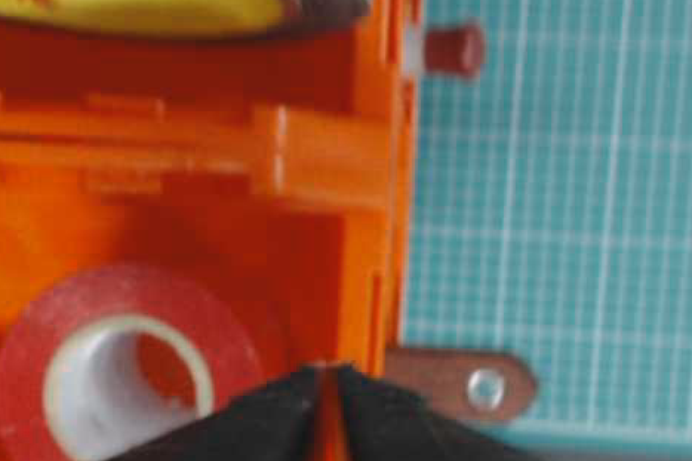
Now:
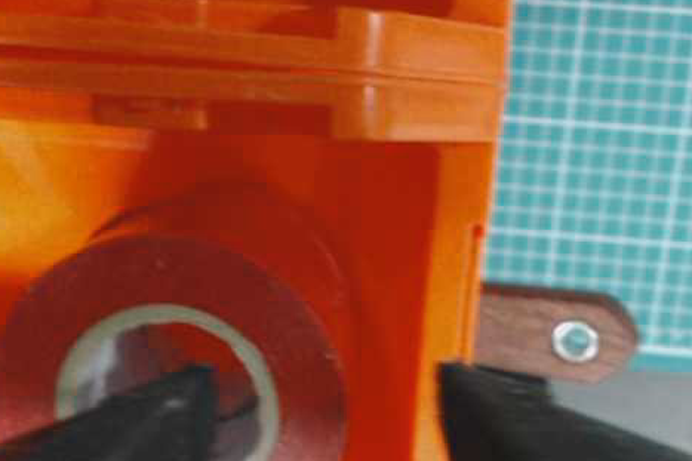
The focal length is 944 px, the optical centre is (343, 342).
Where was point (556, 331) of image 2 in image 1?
[470, 382]
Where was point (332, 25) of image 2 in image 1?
[249, 116]
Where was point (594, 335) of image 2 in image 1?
[501, 385]
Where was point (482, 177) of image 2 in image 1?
[379, 239]
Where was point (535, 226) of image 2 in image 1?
[481, 324]
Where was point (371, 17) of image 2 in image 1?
[279, 110]
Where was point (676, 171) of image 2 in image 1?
[602, 274]
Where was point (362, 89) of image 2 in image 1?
[271, 160]
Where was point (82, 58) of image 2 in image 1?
[72, 141]
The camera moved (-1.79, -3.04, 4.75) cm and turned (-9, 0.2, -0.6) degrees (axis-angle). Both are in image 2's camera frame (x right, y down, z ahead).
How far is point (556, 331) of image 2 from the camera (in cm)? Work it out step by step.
Match in image 1: (470, 382)
Lens distortion: small
Corrected for the turn = (470, 382) rotated by (9, -0.2, 0.6) degrees = (468, 235)
Parallax in y = 235 - 331 = -96 px
Pixels from centre = 235 - 342 = -107 px
Depth = (focal length · move down - pixels from centre · move ahead) / parallax = (944 · (-3.04) - (-107) · 4.75) / (-96) = (-2869.76 - (-508.25)) / (-96) = -2361.51 / (-96) = 24.6 cm
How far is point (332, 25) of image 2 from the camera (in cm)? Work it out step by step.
Match in image 1: (249, 116)
Lens distortion: small
Corrected for the turn = (249, 116) rotated by (9, -0.2, 0.6) degrees = (244, -49)
Parallax in x = 244 - 332 = -88 px
Pixels from centre = 244 - 343 = -99 px
Depth = (focal length · move right - pixels from centre · move ahead) / parallax = (944 · (-1.79) - (-99) · 4.75) / (-88) = (-1689.76 - (-470.25)) / (-88) = -1219.51 / (-88) = 13.9 cm
